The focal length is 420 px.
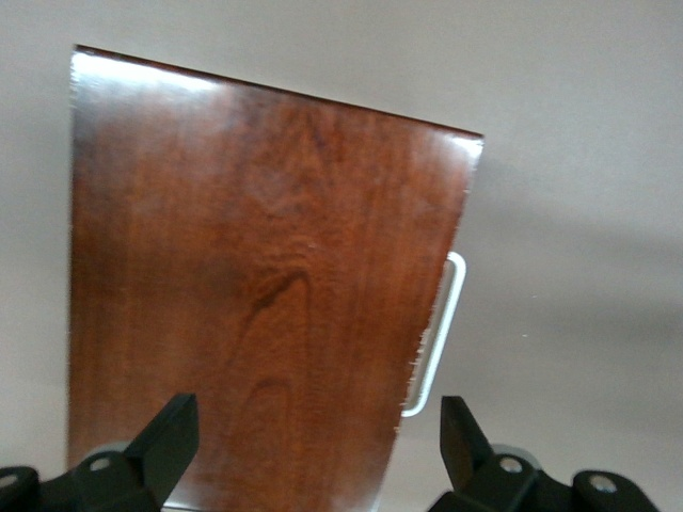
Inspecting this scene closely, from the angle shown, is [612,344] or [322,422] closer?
[322,422]

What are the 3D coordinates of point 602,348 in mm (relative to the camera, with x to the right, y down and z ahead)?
(346, 118, 551)

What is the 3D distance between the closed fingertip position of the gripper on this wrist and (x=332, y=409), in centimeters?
15.9

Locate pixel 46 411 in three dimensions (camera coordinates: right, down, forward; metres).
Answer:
(-0.408, 0.206, 0.560)

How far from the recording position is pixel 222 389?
0.309 m

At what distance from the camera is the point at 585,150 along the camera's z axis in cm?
47.5

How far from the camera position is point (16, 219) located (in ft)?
1.579

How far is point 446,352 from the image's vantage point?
0.547m

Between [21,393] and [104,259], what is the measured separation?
423 millimetres

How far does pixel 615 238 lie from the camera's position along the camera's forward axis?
50.7 cm

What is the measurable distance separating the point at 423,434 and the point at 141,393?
1.335 ft

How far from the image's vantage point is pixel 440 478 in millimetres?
606

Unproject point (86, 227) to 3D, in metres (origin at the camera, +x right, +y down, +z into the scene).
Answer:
(-0.171, -0.022, 0.272)

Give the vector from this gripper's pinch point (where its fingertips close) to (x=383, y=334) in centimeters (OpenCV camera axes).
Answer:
(3.8, -0.9, 13.3)

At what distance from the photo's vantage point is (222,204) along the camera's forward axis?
26.9 cm

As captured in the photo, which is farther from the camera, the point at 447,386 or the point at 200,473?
the point at 447,386

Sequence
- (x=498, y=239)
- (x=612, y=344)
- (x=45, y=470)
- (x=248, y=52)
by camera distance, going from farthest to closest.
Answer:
(x=45, y=470), (x=612, y=344), (x=498, y=239), (x=248, y=52)

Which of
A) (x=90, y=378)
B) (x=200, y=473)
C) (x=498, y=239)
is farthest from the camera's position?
(x=498, y=239)

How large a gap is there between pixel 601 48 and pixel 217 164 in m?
0.437

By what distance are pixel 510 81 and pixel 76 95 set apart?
0.411m

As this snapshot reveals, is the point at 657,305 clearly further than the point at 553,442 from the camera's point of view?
No

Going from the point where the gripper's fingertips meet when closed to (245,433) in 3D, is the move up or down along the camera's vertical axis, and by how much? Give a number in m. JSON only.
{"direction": "down", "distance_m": 0.073}

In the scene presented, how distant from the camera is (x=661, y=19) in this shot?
0.439m

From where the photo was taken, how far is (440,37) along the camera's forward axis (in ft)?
1.428

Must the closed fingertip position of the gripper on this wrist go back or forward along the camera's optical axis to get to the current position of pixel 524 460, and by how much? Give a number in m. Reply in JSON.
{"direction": "back", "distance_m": 0.058}

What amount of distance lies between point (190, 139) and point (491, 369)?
1.560 feet

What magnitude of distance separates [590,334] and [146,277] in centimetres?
53.8
